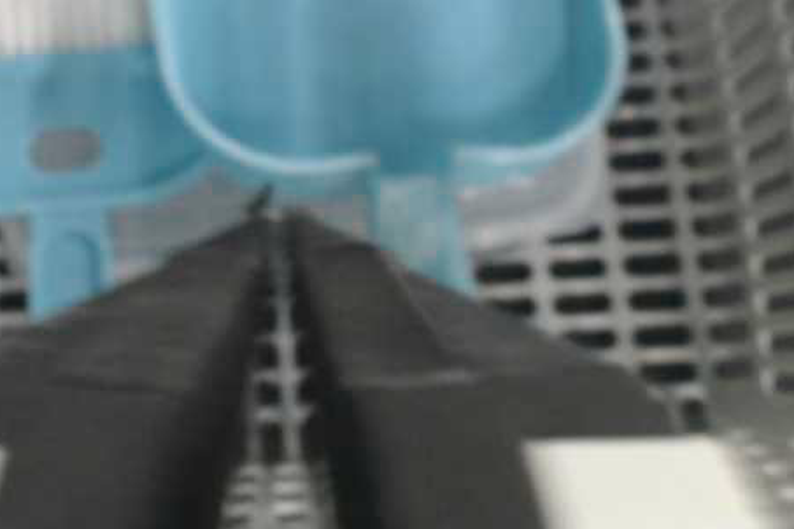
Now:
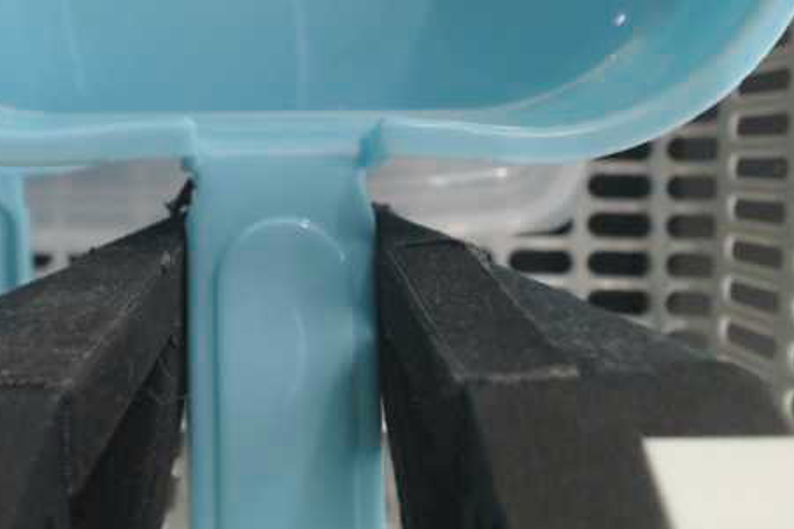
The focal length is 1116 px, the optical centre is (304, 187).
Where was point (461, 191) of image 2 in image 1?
[496, 200]
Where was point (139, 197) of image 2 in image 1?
[206, 224]
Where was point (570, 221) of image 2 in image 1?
[596, 228]
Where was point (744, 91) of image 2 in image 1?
[739, 94]
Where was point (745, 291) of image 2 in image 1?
[771, 265]
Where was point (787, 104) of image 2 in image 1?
[775, 83]
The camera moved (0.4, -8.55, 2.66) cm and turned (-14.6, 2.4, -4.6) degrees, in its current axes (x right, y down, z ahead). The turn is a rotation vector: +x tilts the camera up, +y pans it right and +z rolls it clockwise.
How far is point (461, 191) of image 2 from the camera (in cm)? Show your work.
Same point in image 1: (496, 200)
Lens distortion: small
With the camera's turn undone = (496, 200) rotated by (14.6, -2.4, 4.6) degrees = (463, -75)
Disparity in y = -75 - 191 = -266 px
Pixels from centre = -75 - 187 = -262 px
Depth = (focal length * move down - pixels from centre * move ahead) / disparity = (1116 * (-8.55) - (-262) * 2.66) / (-266) = (-9541.8 - (-696.92)) / (-266) = -8844.88 / (-266) = 33.3 cm
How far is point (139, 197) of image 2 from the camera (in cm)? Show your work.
Same point in image 1: (206, 224)
Lens distortion: small
With the camera's turn undone = (206, 224) rotated by (14.6, -2.4, 4.6) degrees = (164, -75)
Disparity in y = -75 - 197 = -272 px
Pixels from centre = -75 - 187 = -262 px
Depth = (focal length * move down - pixels from centre * move ahead) / disparity = (1116 * (-8.55) - (-262) * 2.66) / (-272) = (-9541.8 - (-696.92)) / (-272) = -8844.88 / (-272) = 32.5 cm
